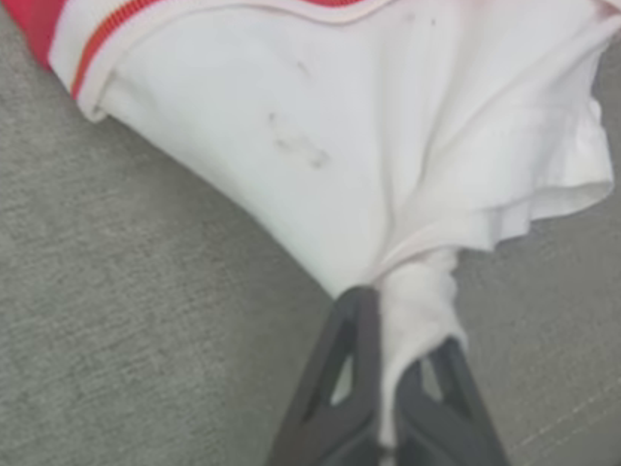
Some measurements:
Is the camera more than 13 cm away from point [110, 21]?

yes

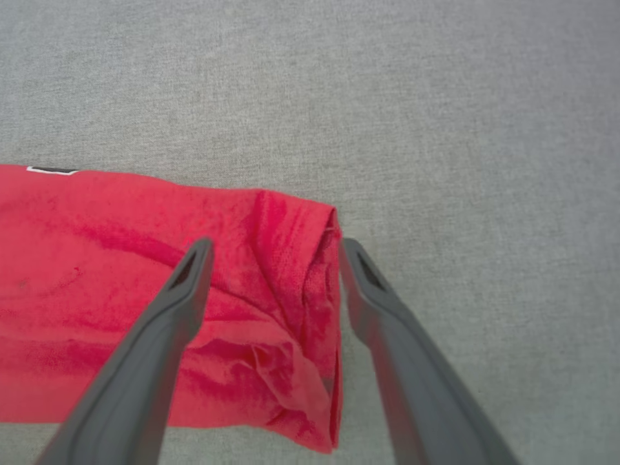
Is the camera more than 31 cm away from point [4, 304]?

no

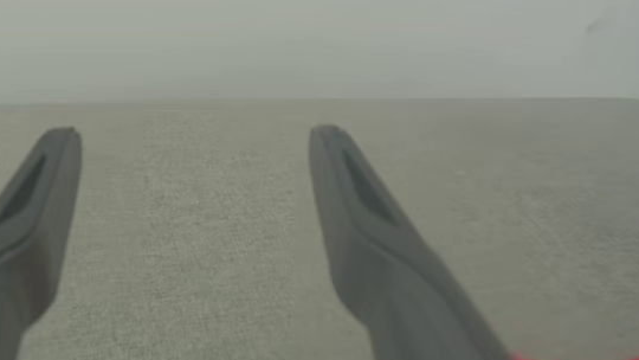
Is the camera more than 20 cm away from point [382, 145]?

yes

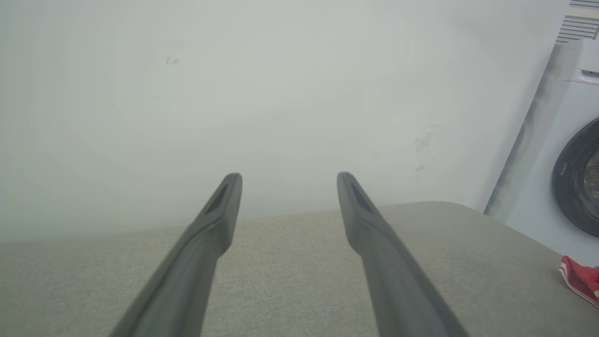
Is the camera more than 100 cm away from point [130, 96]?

no

